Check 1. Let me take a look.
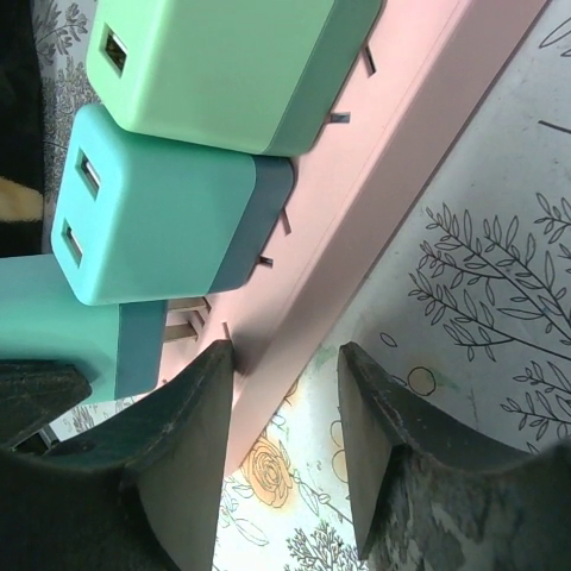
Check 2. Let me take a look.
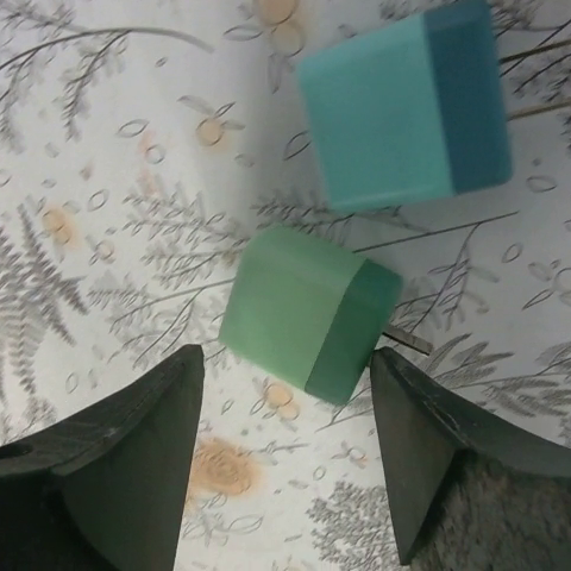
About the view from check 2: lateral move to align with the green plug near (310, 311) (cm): right 0.7
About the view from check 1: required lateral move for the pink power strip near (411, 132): right
